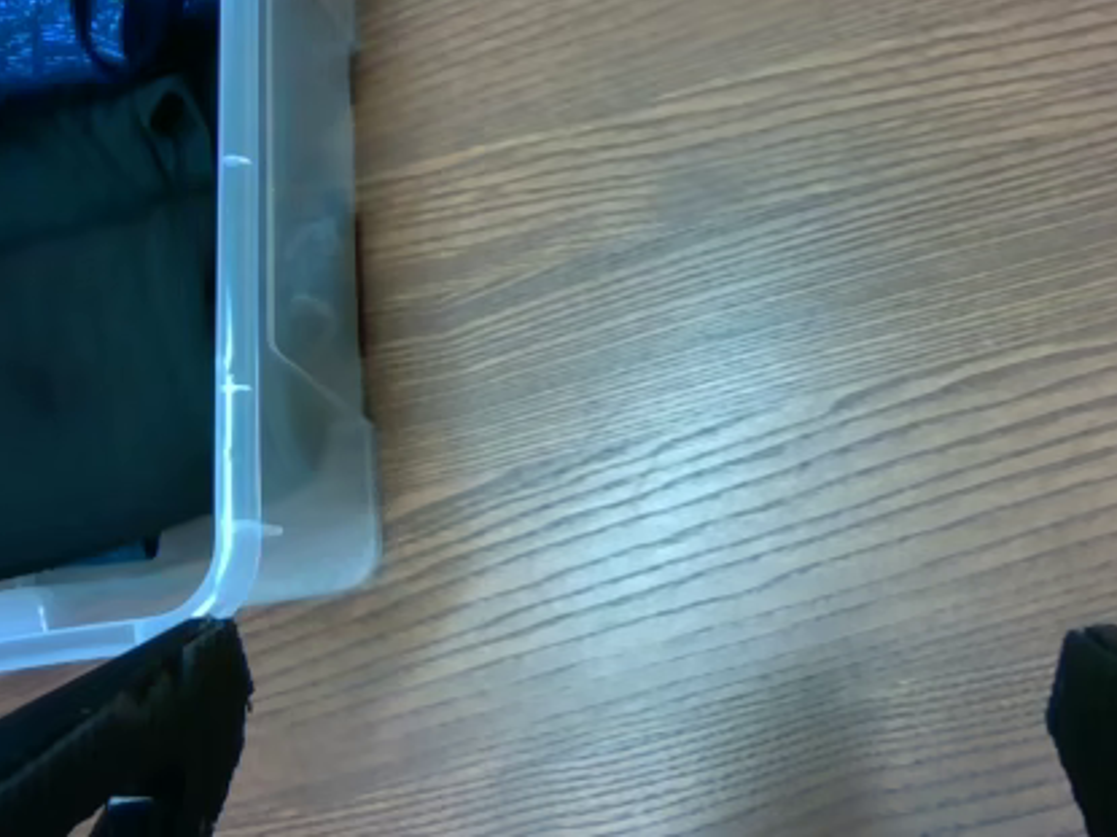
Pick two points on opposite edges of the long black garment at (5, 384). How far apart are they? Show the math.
Actual size ≈ 17.1 cm
Endpoints: (5, 130), (5, 577)
Size in the image = 577 - 130 = 447 px
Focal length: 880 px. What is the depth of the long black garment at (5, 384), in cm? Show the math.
Depth = focal length · actual size / size in the image = 880 · 17.1 / 447 = 33.7 cm
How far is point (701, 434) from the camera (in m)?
0.380
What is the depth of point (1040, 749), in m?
0.328
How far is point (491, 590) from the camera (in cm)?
37.5
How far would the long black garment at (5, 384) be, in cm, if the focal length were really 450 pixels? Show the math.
Depth = focal length · actual size / size in the image = 450 · 17.1 / 447 = 17.2 cm
